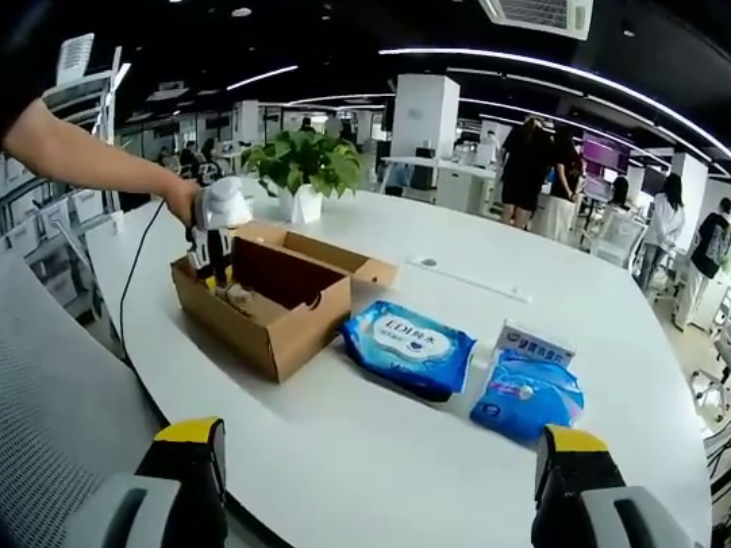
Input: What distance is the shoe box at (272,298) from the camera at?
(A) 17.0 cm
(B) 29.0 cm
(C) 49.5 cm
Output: C
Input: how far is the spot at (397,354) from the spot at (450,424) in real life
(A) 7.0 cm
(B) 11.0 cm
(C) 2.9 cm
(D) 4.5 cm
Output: B
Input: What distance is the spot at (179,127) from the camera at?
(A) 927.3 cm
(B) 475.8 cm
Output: B
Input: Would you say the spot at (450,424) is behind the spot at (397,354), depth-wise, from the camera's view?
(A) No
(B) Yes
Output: A
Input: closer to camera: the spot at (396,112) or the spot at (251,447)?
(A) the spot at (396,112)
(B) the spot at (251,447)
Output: B
